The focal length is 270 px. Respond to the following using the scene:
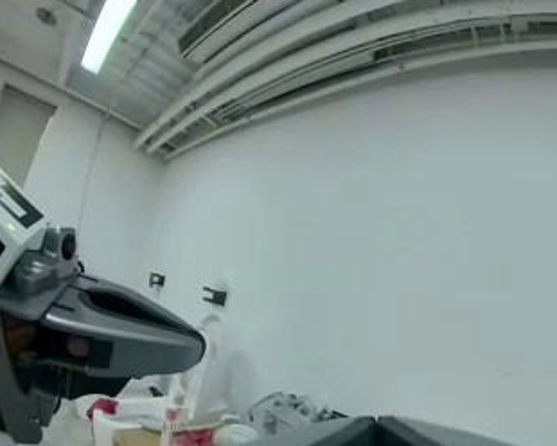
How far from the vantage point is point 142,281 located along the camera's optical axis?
3204 mm

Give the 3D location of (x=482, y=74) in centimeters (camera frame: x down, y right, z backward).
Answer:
(-85.2, 97.0, -111.7)

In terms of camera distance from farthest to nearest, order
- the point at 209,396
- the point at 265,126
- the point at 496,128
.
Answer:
1. the point at 265,126
2. the point at 209,396
3. the point at 496,128

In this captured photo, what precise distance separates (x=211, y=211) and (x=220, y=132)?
862mm

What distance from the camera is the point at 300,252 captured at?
1490mm

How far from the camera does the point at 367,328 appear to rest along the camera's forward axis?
40.76 inches

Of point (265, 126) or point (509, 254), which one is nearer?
point (509, 254)

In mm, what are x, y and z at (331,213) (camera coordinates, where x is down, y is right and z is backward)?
(-57, 274, -1442)

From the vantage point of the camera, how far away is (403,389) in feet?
2.683

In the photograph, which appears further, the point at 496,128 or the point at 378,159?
the point at 378,159

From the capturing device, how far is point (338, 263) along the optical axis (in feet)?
4.195

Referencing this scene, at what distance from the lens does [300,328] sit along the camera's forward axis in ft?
4.253

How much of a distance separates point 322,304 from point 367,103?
123.2 cm

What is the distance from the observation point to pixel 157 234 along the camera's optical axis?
10.853 ft

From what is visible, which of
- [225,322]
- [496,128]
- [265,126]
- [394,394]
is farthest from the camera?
[265,126]

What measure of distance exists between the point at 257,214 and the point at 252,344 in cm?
84.6

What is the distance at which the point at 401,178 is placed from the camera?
121.2 cm

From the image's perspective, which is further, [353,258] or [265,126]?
[265,126]

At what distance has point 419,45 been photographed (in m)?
1.400

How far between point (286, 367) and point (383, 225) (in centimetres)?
86.1

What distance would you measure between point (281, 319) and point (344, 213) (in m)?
0.654

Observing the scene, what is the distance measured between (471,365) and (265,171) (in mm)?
1795

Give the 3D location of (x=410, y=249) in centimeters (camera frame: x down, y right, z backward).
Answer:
(9.5, 54.2, -103.6)
